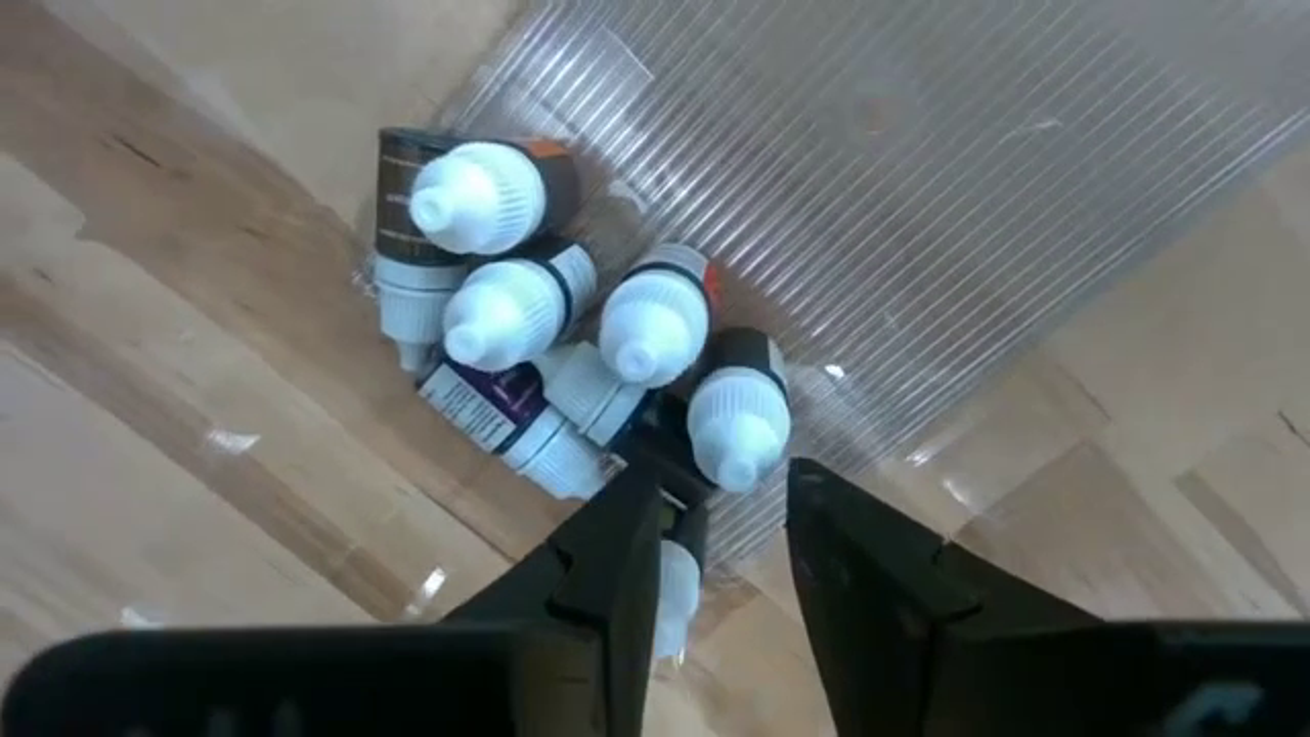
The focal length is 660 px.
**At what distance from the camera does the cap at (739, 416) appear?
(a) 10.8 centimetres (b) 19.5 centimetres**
a

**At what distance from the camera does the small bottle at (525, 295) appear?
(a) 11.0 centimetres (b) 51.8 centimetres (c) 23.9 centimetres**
a

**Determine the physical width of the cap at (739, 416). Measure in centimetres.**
1.9 centimetres

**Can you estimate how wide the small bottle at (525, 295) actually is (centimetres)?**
1.6 centimetres

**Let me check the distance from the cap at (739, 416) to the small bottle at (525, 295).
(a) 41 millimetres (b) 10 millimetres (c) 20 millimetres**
a

